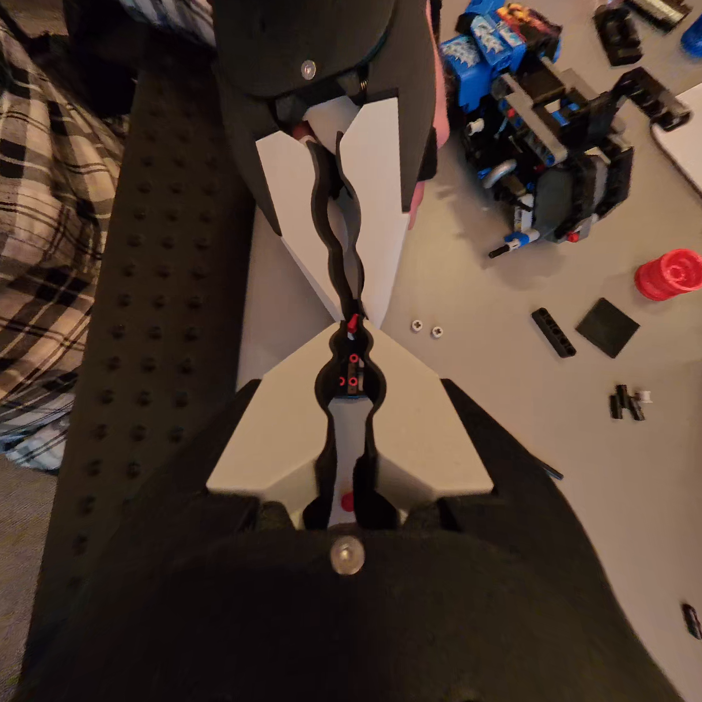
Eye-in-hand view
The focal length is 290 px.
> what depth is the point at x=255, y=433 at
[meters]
0.076m
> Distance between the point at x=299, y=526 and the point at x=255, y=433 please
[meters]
0.148m
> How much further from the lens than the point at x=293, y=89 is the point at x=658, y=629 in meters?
0.062m
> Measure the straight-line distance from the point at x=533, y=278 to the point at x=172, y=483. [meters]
0.250m
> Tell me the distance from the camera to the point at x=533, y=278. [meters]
0.221m
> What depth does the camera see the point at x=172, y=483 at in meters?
0.064m
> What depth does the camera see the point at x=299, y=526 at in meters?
0.191m
